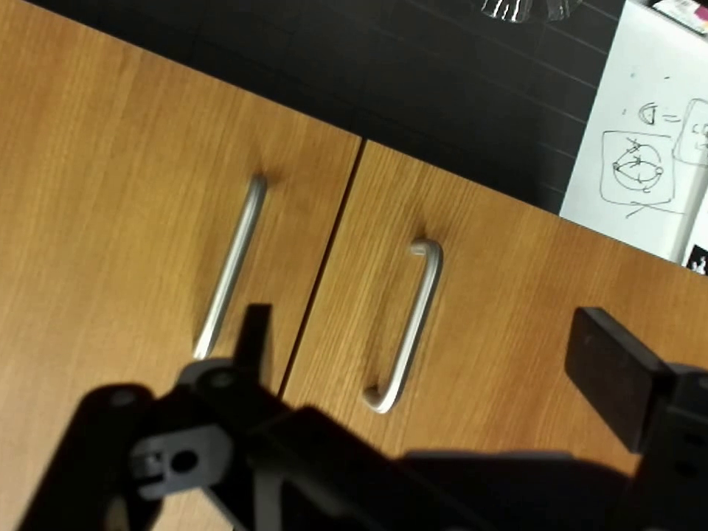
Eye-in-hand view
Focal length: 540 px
Depth of the metal handle near x=417, y=325 from the viewer? A rough figure will do. Spell it out.
Answer: thirty centimetres
What is the Euclidean distance between pixel x=184, y=74 and pixel x=403, y=224? A rough figure will do. Spell it out.
Answer: fifteen centimetres
what is distance of pixel x=184, y=74 to the camera
A rough figure will do. Spell it out.
Answer: twenty-nine centimetres
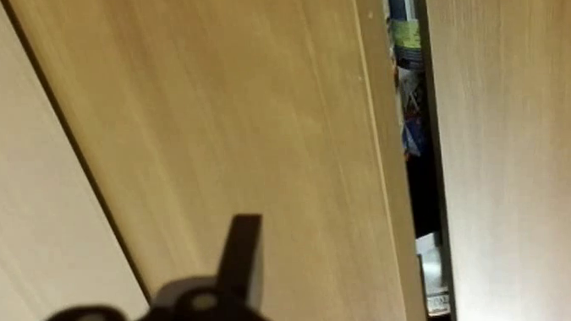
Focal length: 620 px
Depth of the wooden cabinet door near x=234, y=76 from the viewer? A rough figure will do. Spell it out.
Answer: thirty-three centimetres
What is the Euclidean distance between the wooden cabinet door near x=234, y=76 and pixel x=209, y=133? A rough figure will do. Spell it out.
Answer: six centimetres
what is distance of pixel x=315, y=170 to the camera
A rough figure will do. Spell it out.
Answer: thirty-two centimetres
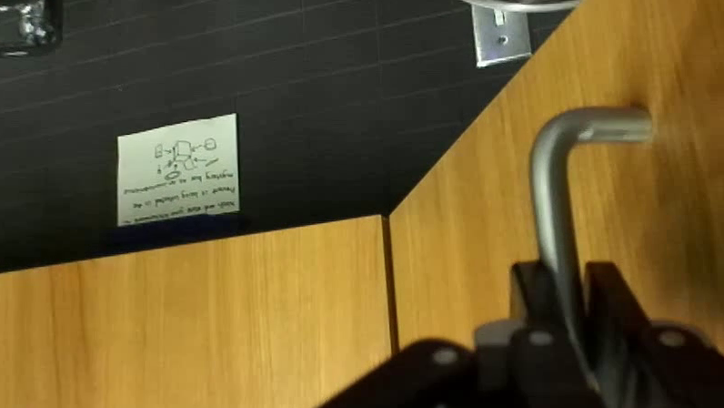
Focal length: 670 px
Depth of the metal cabinet handle near x=556, y=199 from the viewer? A rough figure will do. Spell it out.
Answer: fifteen centimetres
What is the Euclidean distance between the closed door near x=139, y=345 and the wooden cabinet door near x=720, y=182? A rough figure will do. Spell it out.
Answer: forty-three centimetres
what is distance of pixel x=428, y=34 to the camera
A rough figure will do. Spell it out.
Answer: eighty-one centimetres
